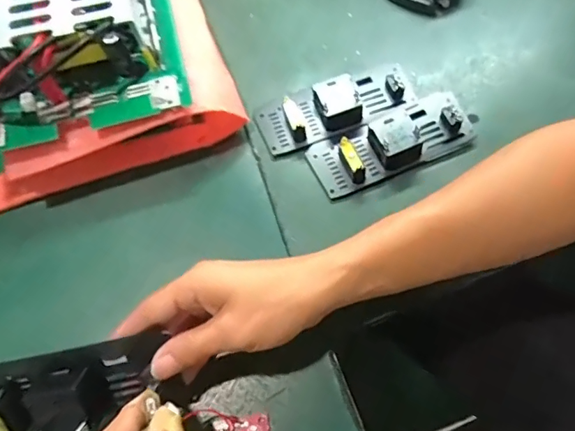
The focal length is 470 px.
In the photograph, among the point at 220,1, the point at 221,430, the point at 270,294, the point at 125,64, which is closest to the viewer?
the point at 270,294

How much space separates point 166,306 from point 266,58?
269 mm

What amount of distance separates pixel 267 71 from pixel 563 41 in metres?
0.290

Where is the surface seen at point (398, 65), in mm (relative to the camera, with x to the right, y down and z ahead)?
(104, -141, 437)

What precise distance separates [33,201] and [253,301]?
24.1 centimetres

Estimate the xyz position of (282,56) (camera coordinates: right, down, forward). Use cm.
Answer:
(-0.5, -15.5, 46.5)

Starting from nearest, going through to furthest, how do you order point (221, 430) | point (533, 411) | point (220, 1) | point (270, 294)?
point (270, 294)
point (221, 430)
point (533, 411)
point (220, 1)

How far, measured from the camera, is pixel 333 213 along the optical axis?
1.277 feet

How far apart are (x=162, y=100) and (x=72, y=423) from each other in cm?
23.5

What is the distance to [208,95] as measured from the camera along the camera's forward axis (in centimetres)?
39.2

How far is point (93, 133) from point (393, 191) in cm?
24.6

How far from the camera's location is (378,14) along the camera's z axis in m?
0.468

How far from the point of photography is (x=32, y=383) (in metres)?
0.315

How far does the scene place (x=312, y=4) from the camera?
0.487 meters

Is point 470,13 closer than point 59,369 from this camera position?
No

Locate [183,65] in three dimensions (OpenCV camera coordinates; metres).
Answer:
(-0.084, -0.123, 0.395)

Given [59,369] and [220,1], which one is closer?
[59,369]

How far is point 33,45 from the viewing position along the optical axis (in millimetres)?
351

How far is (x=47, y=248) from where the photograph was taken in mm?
406

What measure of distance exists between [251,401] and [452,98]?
0.993 ft

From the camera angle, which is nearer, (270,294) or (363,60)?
(270,294)

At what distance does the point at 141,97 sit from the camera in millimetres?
380

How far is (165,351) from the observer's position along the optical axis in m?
0.304
